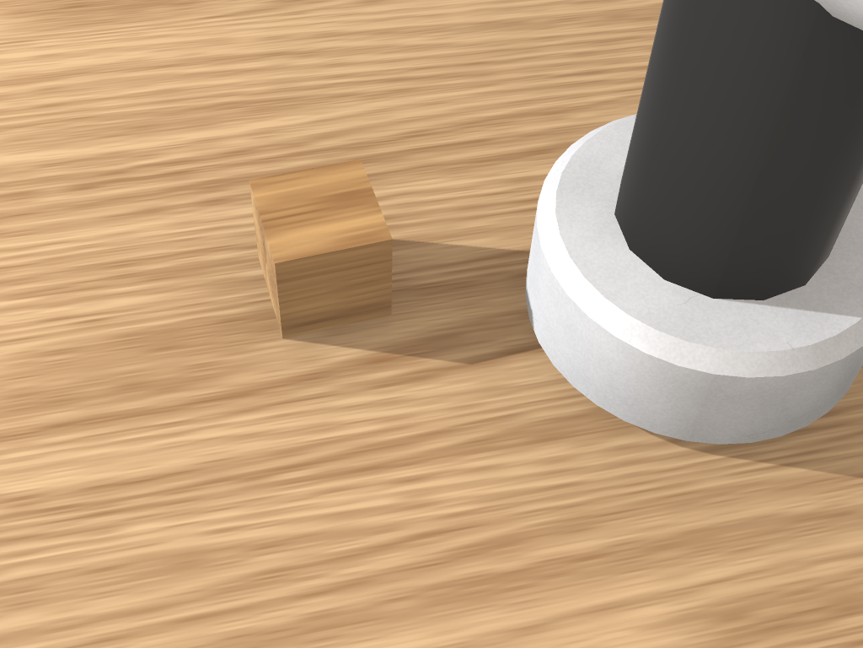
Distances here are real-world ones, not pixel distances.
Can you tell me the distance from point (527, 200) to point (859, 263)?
95 mm

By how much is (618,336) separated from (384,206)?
9.3 cm

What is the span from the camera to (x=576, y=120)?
1.135 feet

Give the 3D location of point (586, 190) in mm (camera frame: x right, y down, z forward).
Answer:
(38, -33, 277)

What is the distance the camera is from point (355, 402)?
10.96 inches

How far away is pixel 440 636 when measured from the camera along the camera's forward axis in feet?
0.793

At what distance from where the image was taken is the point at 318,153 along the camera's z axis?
1.091 feet

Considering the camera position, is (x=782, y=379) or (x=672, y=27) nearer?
(x=672, y=27)

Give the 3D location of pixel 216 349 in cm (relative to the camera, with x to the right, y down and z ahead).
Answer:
(-5.4, 0.6, 28.7)

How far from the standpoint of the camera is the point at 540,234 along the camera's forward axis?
273 mm

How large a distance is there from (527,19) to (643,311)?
157 millimetres

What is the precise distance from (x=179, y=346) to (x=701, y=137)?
0.454 ft

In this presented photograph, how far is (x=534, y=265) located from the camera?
0.280 metres

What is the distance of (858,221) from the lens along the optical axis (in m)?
0.274

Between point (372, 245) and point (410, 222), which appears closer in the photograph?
point (372, 245)

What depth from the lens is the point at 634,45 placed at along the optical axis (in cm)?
37.0

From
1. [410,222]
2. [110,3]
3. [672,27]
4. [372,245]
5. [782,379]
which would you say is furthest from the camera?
[110,3]

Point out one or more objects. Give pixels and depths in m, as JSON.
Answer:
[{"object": "block", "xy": [323, 247], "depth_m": 0.271}]
